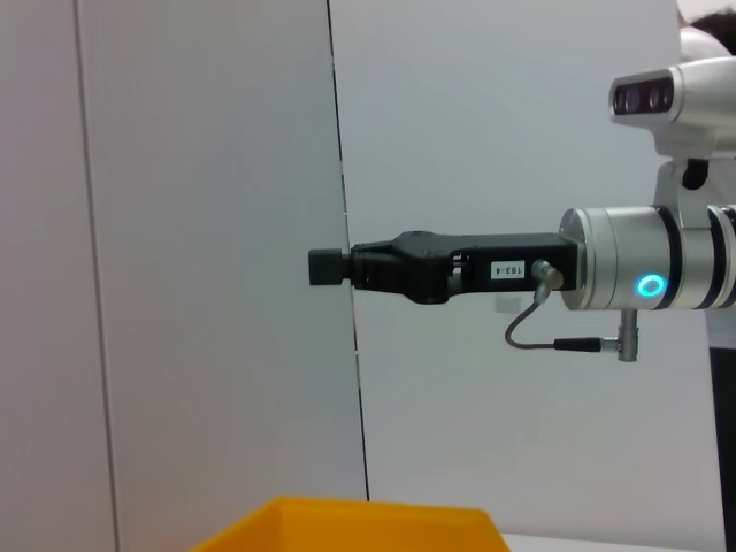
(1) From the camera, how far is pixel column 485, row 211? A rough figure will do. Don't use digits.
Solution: Eight hundred twenty-four millimetres
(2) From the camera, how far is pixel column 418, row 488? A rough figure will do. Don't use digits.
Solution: Eight hundred sixty-five millimetres
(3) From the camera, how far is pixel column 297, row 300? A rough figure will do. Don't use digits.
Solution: Seven hundred seventy-seven millimetres
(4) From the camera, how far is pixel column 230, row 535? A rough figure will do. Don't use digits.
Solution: Five hundred twenty-nine millimetres
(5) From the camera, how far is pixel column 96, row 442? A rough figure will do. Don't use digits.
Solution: Five hundred eighteen millimetres
